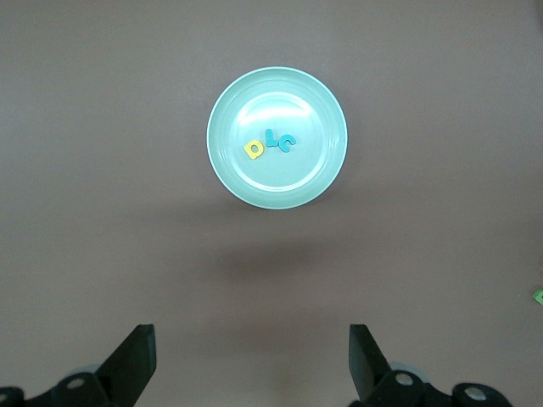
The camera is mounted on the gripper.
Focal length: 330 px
Tell me how far into the scene the point at (269, 274) sits, measured from the camera. Answer in a sentence. -> The distance from the camera to the point at (269, 274) comes out to 52.9 cm.
How far from the camera would you say the point at (335, 231) is? Answer in a sentence. -> The estimated depth of the point at (335, 231) from the camera is 51.8 cm.
20 cm — is the green plate @ (305, 178) closer than that to the camera? True or false? -> false
Calculate the distance from the point at (335, 231) to the green plate @ (305, 178). Answer in a sentence. -> From the point at (335, 231) to the green plate @ (305, 178) it is 9.8 cm.
How far back from the lens is the point at (422, 144)? Tell me briefly. -> The point at (422, 144) sits 49.5 cm from the camera.
Say how far the point at (269, 274) is from the point at (190, 300). Answer in a sentence. -> A straight line from the point at (269, 274) to the point at (190, 300) would be 13.6 cm long.
I want to know how far the point at (190, 300) is from the camera. Tell me briefly. -> The point at (190, 300) is at a depth of 53.5 cm.
depth from camera for the point at (377, 331)
Answer in a sentence. -> The camera sees the point at (377, 331) at a depth of 55.5 cm.
